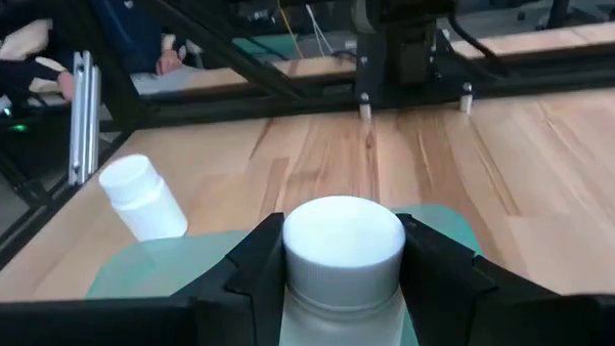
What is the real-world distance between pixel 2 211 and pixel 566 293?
2482mm

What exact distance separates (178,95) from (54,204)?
0.202 meters

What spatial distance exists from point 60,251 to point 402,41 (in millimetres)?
374

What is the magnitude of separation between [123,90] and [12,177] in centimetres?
200.6

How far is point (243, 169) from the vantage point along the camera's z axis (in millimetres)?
337

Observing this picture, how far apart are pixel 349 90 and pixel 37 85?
487 mm

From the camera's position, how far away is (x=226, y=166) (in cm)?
34.6

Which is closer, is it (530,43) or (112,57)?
(112,57)

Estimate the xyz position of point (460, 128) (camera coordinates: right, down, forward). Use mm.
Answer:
(153, -44, 327)

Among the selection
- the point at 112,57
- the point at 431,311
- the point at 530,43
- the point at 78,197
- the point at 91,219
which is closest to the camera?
the point at 431,311

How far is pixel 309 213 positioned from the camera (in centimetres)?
10.0

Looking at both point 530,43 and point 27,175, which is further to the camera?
point 27,175

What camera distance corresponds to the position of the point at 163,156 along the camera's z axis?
1.262 feet

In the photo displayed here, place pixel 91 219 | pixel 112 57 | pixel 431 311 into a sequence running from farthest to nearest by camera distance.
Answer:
pixel 112 57 > pixel 91 219 > pixel 431 311

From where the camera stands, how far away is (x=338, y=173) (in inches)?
12.05

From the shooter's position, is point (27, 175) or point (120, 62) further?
point (27, 175)

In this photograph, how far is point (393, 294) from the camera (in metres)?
0.089

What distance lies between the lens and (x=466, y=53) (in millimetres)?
436

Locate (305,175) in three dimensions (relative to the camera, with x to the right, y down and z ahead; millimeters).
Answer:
(-2, 2, 313)

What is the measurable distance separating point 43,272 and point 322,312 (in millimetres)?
288

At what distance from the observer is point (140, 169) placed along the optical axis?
239mm

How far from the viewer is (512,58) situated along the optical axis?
38.8 centimetres

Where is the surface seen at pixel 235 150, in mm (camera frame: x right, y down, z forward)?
(-78, -24, 366)
